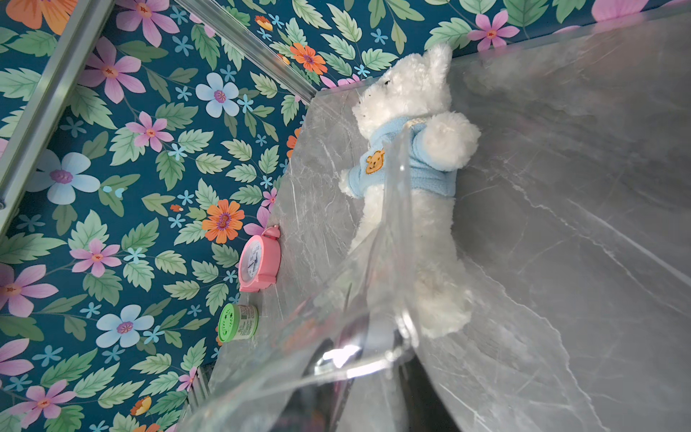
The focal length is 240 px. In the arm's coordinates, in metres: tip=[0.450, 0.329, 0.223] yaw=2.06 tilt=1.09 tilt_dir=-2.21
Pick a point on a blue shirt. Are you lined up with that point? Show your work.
Blue shirt: pixel (430, 179)
Spot straight below the gripper: (494, 344)
Gap right in the picture ~ -0.006 m
Gap up in the picture ~ 0.137 m
Picture right, in the arm's axes = (cos(yaw), sin(yaw)) = (cos(2.06), sin(2.06)) = (-0.470, 0.883)
Picture up, in the arm's axes = (-sin(yaw), cos(yaw)) = (-0.883, -0.470)
Move = gap right * picture right + gap up * picture up = -0.006 * (-0.470, 0.883) + 0.137 * (-0.883, -0.470) = (-0.118, -0.070) m
Target = tip + move = (0.450, 0.329) + (-0.118, -0.070) = (0.332, 0.259) m
Distance to move = sqrt((-0.118)**2 + (-0.070)**2) = 0.137 m
Lined up (within 0.02 m)? 0.137 >= 0.02, so no
